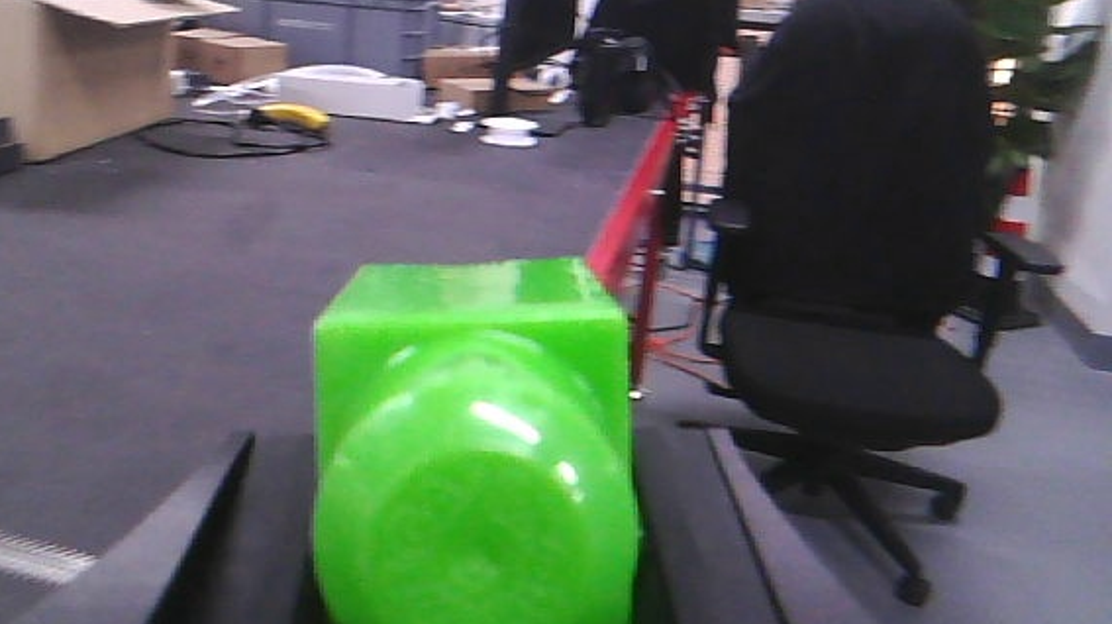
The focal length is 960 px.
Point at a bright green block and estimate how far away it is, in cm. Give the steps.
Position in the image: (477, 532)
Edges: (318, 496), (632, 496)
Span in the image = 632 − 318 = 314 px
True span ≈ 2.9 cm
Distance = focal length × true span ÷ span in the image = 960 × 2.9 ÷ 314 = 8.9 cm
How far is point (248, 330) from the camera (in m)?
0.945
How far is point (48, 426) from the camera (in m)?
0.731
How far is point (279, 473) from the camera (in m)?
0.108
